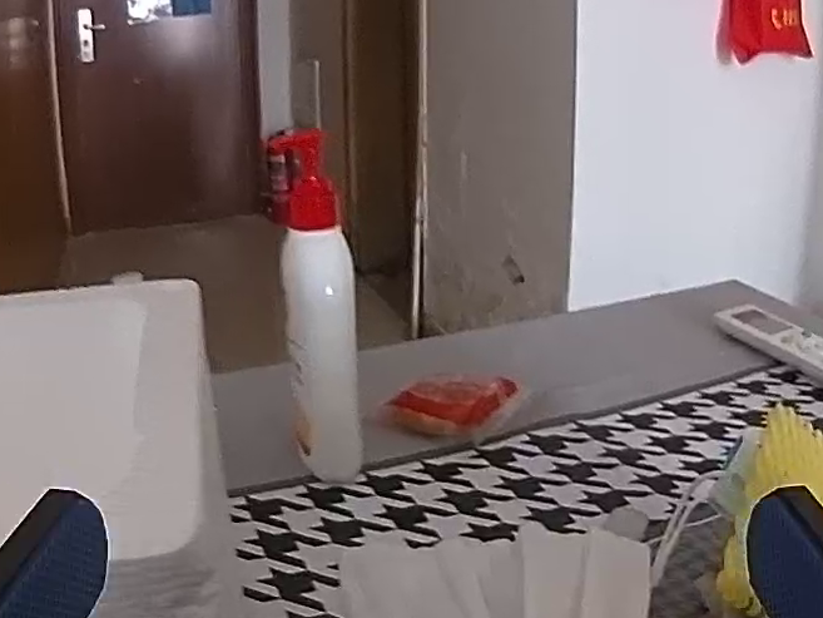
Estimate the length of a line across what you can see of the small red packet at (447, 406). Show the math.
Real size ≈ 8.1 cm
Endpoints: (383, 406), (510, 406)
Size in pixels = 510 - 383 = 127 px
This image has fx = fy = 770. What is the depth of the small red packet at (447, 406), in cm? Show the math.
Depth = focal length · real size / size in pixels = 770 · 8.1 / 127 = 49.1 cm
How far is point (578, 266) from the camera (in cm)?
158.2
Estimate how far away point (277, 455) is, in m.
0.466
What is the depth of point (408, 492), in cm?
43.1
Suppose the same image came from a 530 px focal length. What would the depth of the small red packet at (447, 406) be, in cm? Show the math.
Depth = focal length · real size / size in pixels = 530 · 8.1 / 127 = 33.8 cm
